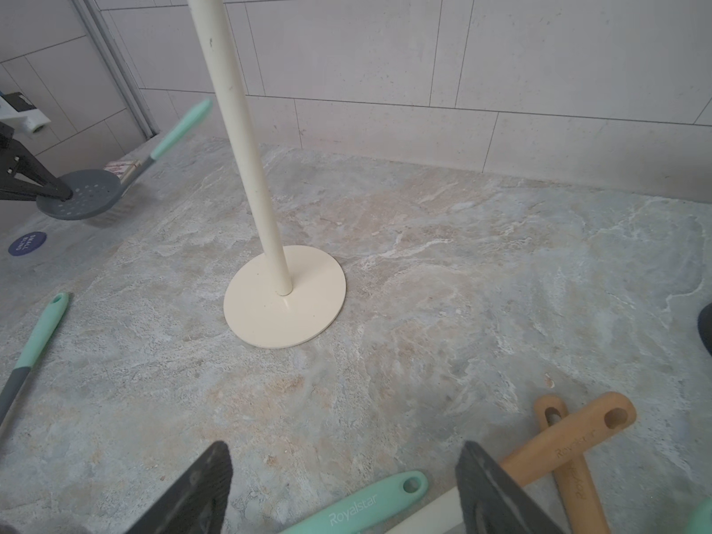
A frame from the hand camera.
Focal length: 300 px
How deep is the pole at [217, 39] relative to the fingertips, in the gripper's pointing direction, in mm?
155 mm
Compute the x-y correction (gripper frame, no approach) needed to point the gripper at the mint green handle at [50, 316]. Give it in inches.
left: 13.7 in; down: 4.1 in
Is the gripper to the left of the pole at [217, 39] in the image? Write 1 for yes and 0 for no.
0
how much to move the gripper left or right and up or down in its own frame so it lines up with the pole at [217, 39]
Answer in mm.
left: 75 mm; up: 129 mm
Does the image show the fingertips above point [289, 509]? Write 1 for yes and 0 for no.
1
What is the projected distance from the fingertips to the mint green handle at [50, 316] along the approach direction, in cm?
23.7 cm
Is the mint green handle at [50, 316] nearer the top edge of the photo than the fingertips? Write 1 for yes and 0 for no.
1
